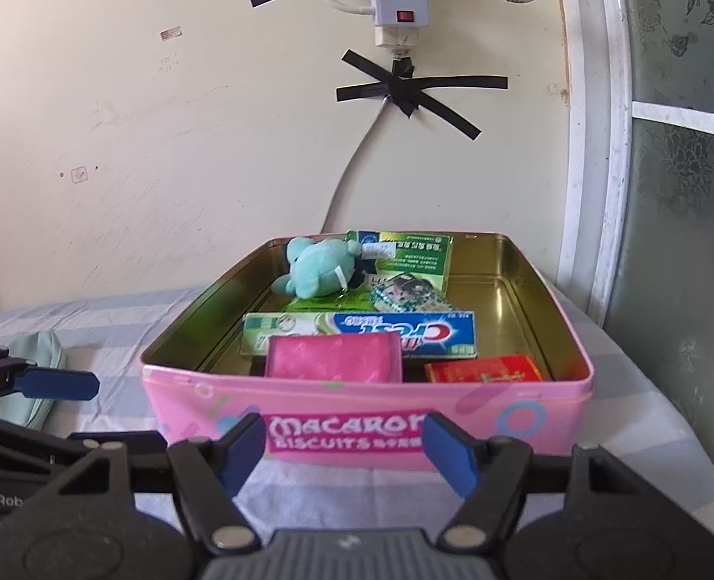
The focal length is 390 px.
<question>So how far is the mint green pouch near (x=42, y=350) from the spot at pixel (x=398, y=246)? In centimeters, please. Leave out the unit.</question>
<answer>44.9</answer>
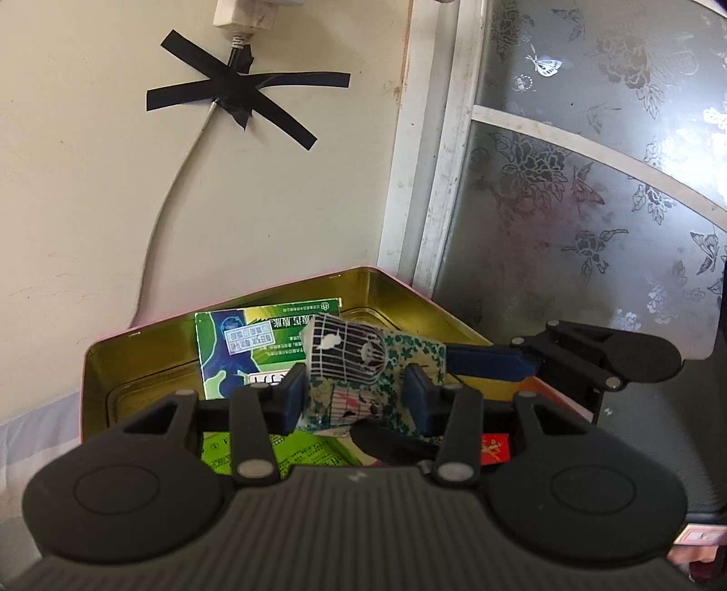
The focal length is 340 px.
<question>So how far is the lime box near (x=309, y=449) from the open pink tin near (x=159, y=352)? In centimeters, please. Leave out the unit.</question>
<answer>16.3</answer>
